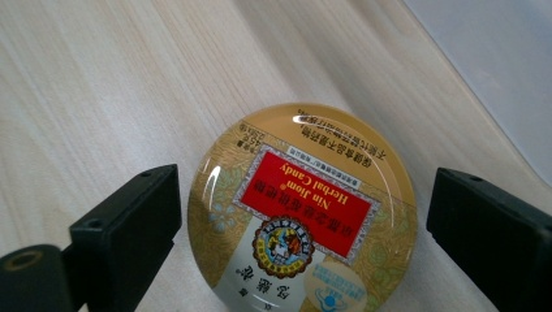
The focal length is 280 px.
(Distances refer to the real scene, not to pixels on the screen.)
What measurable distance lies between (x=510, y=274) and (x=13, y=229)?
163 mm

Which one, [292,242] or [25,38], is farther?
[25,38]

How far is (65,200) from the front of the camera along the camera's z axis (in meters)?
0.113

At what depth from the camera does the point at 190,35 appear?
12.1 cm

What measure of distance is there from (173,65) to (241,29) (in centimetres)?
3.3

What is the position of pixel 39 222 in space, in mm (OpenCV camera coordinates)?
(-94, 27, 112)

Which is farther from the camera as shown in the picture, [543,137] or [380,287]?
[543,137]

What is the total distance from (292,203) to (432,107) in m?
0.073

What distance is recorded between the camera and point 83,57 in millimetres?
121

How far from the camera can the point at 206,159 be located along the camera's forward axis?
3.53 inches

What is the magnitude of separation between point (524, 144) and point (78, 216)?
0.178 meters

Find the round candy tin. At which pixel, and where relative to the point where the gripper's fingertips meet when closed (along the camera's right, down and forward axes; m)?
[302, 211], offset (-0.001, 0.010, -0.026)

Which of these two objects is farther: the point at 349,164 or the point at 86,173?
the point at 86,173

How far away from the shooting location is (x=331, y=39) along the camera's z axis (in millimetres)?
119

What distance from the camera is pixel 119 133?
0.116 meters

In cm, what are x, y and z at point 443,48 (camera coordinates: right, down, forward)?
(7.0, -4.5, 11.7)

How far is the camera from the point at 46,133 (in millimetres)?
117

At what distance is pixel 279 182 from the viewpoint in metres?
0.088
